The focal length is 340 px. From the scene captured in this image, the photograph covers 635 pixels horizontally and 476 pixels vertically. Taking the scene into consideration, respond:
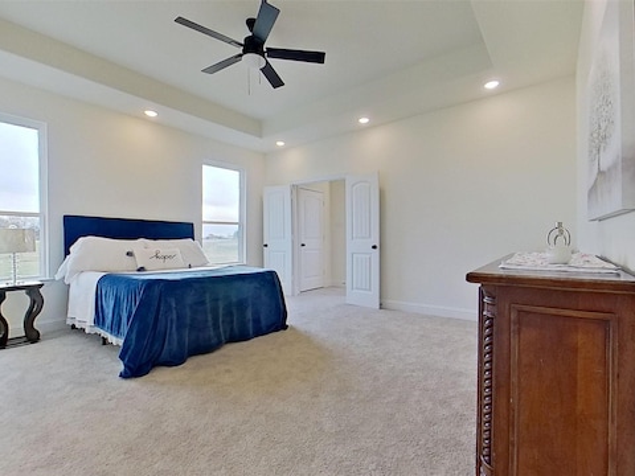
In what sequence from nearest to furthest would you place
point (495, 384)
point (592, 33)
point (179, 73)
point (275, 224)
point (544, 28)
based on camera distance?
1. point (495, 384)
2. point (592, 33)
3. point (544, 28)
4. point (179, 73)
5. point (275, 224)

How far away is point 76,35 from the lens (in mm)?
3446

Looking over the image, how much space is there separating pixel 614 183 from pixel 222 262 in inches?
222

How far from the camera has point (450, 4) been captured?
2822 millimetres

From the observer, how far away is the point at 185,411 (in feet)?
6.91

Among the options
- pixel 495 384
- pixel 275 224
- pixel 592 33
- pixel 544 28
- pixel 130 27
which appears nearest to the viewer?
pixel 495 384

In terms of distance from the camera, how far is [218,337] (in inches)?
129

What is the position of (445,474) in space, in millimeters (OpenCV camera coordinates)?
(569, 1047, 1488)

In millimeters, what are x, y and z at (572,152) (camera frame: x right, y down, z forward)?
(2696, -902, 3459)

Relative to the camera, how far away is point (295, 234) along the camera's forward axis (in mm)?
6272

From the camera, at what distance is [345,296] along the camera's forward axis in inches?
222

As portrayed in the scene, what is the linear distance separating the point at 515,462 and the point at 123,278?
3.30 m

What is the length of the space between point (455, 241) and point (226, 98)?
3.68 meters

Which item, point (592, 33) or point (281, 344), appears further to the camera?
point (281, 344)

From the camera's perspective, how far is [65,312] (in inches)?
167

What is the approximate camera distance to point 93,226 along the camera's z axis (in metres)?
4.41

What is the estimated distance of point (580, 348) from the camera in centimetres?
98

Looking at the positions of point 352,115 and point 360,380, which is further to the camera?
point 352,115

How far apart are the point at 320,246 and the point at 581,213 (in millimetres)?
4942

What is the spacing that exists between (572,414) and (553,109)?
366cm

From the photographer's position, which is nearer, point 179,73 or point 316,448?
point 316,448

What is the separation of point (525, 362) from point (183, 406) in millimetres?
1963

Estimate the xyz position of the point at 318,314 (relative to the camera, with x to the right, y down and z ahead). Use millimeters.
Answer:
(22, 1036, 4680)
